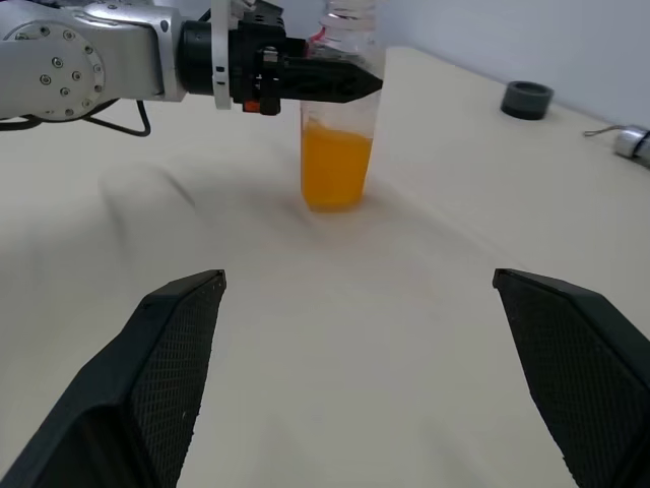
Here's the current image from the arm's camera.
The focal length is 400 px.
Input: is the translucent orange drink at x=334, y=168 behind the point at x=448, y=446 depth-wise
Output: yes
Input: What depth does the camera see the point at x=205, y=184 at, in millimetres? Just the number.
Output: 385
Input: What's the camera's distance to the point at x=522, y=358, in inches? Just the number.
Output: 3.6
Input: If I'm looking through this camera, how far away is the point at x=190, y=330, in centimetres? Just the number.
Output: 7.9
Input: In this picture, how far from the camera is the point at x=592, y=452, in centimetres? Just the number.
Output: 6.7
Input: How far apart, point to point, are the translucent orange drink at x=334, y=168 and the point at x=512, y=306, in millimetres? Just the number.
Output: 261
